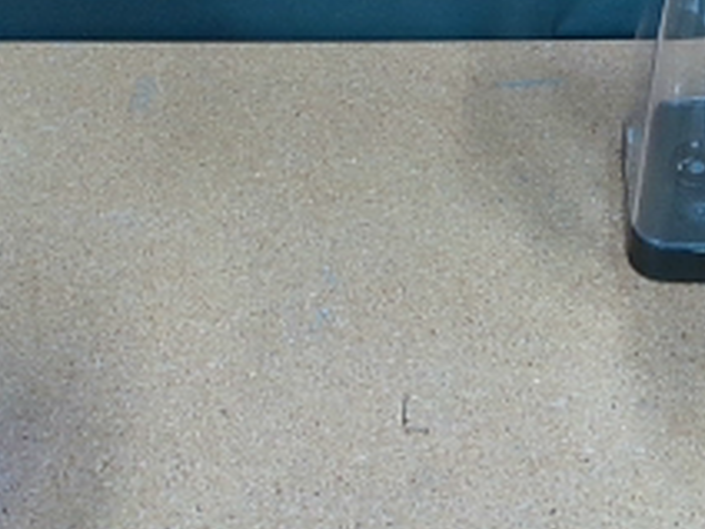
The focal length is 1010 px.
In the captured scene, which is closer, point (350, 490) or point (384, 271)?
point (350, 490)

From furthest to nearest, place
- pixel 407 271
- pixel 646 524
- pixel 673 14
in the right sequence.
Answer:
pixel 407 271 → pixel 646 524 → pixel 673 14

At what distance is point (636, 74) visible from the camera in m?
0.66

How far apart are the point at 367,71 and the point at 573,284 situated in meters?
0.22

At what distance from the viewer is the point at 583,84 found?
66.9 cm

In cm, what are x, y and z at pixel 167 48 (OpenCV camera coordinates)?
(-13.2, -15.6, 73.4)

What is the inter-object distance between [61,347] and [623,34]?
42.8cm

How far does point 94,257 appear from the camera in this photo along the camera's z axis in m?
0.62

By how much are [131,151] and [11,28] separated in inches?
6.62

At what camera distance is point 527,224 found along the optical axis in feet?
1.97

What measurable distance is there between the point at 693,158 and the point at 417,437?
0.20m

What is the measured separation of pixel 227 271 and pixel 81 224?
0.10m

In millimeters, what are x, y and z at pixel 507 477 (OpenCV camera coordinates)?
(76, 104, 504)

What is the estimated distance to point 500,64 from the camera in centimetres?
68.9

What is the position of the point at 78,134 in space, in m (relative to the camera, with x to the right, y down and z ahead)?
(-0.182, -0.087, 0.686)

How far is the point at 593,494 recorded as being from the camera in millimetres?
495

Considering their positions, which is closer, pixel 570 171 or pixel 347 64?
pixel 570 171

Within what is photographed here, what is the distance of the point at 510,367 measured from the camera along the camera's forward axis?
542mm

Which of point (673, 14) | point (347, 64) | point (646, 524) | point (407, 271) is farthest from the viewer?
point (347, 64)

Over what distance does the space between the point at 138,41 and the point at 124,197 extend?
0.505ft

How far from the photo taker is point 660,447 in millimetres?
506

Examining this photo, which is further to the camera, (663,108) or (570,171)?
(570,171)

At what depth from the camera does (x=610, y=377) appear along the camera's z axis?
0.53 metres
